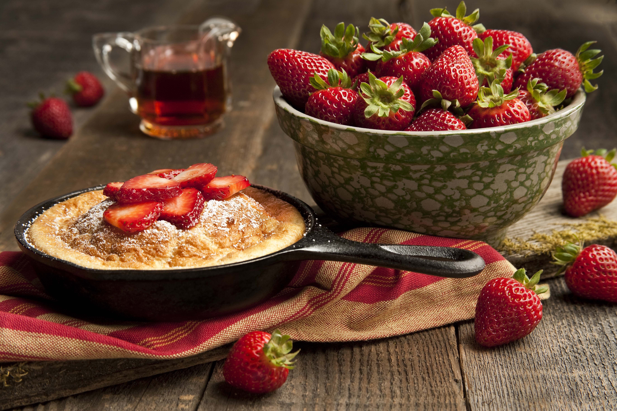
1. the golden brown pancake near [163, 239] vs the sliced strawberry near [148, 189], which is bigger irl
golden brown pancake
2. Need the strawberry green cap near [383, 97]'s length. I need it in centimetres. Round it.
3
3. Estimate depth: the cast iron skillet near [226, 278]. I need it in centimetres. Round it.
49
